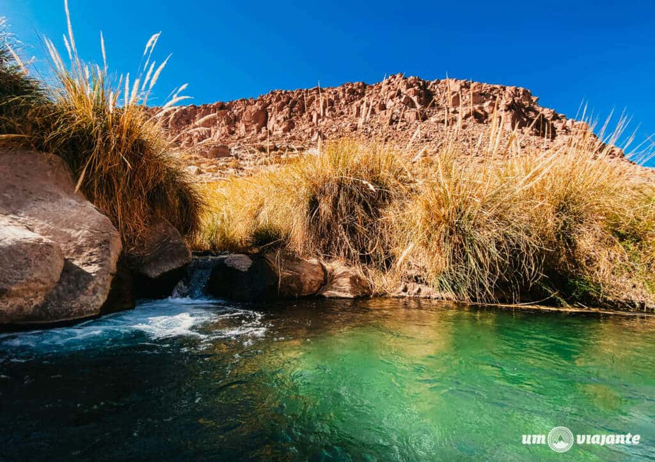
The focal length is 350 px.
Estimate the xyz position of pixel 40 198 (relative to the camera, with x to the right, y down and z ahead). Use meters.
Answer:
(-2.37, -0.27, 2.92)

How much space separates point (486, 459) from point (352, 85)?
55.0 meters

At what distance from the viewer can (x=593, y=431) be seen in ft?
4.27

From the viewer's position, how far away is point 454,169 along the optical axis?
368 cm

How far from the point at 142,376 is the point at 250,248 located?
294 cm

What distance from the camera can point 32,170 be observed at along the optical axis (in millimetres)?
3070

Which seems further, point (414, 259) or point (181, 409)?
point (414, 259)

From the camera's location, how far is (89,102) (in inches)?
130

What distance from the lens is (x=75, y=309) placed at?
254 centimetres

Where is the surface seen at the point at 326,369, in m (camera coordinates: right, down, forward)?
(-0.01, 0.73, 1.85)

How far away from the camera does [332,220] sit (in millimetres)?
4320

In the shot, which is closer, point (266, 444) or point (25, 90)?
point (266, 444)

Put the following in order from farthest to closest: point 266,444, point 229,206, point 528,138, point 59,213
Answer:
point 229,206 → point 528,138 → point 59,213 → point 266,444

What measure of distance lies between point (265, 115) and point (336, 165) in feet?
179

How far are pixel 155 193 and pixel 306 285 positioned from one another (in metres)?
1.97

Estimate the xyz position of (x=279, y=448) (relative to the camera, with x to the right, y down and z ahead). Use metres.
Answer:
(-0.16, 0.72, 1.17)

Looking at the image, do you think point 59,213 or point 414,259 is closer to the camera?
point 59,213

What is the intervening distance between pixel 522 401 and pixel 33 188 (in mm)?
3757

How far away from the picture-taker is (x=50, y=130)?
128 inches

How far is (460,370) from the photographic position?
6.05ft

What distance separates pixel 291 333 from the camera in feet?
8.20

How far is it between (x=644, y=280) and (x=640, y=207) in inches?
30.0

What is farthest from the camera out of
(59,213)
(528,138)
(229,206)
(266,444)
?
(229,206)
